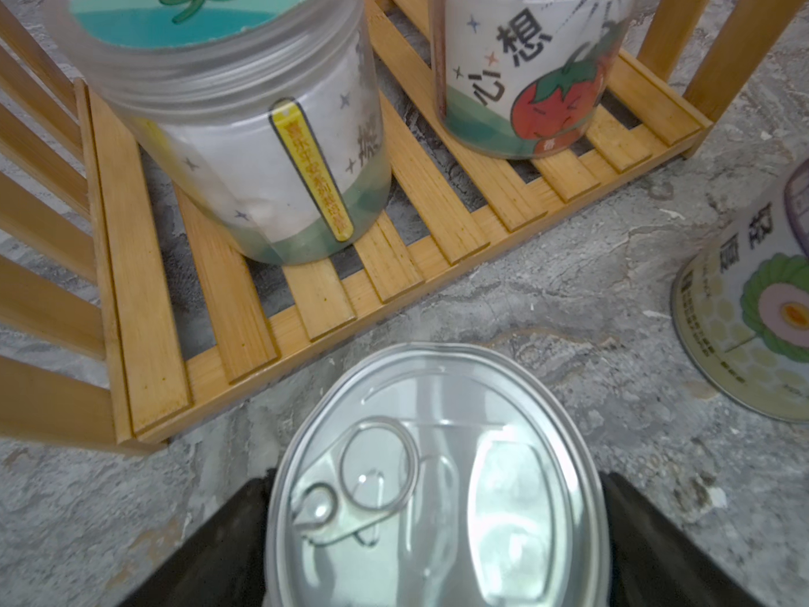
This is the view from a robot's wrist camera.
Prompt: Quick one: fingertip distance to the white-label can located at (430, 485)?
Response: The fingertips are 1.1cm from the white-label can located at (430, 485).

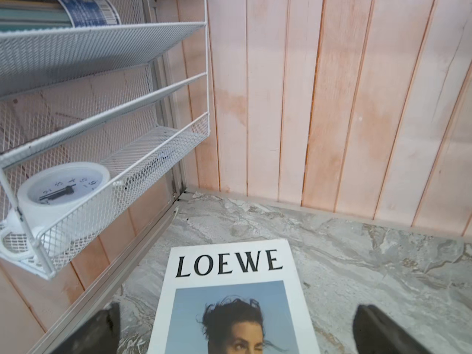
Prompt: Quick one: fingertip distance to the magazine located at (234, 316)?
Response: The fingertips are 20.2cm from the magazine located at (234, 316).

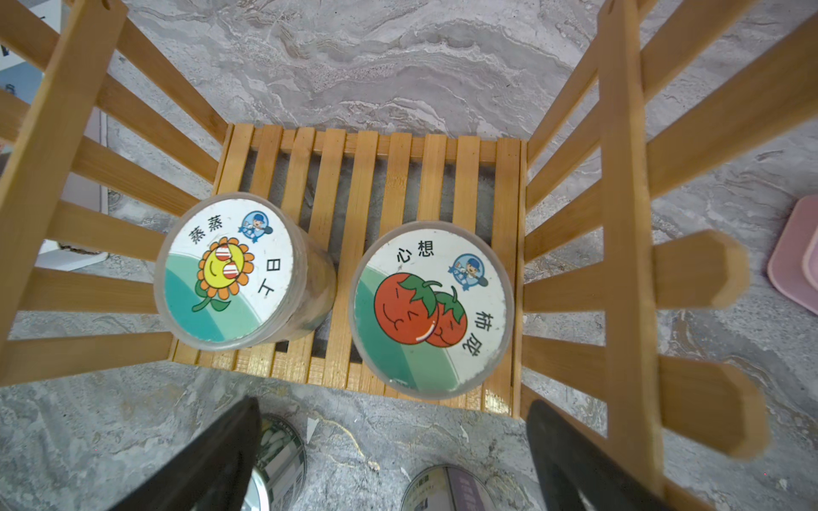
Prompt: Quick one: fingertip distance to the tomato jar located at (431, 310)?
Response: The fingertips are 5.7cm from the tomato jar located at (431, 310).

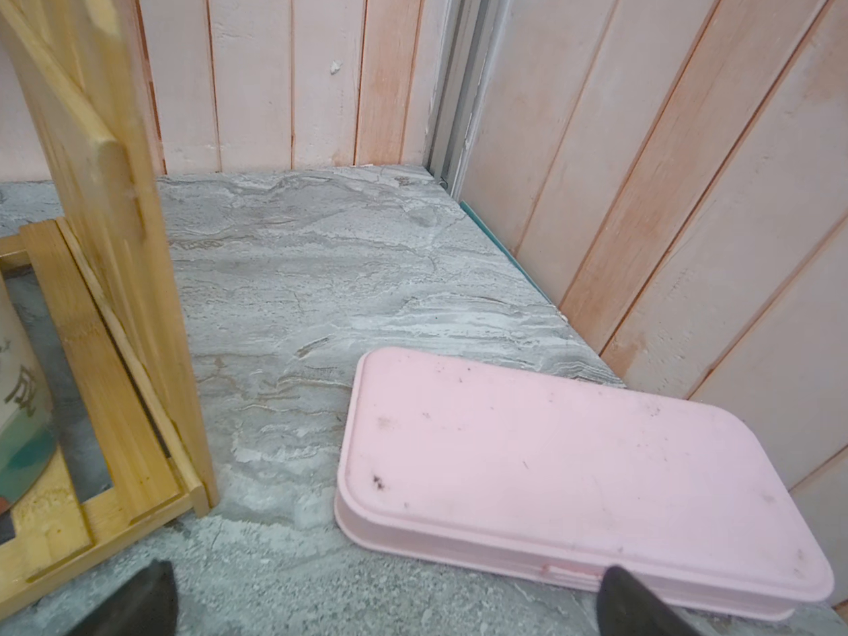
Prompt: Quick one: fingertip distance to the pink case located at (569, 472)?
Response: The fingertips are 13.3cm from the pink case located at (569, 472).

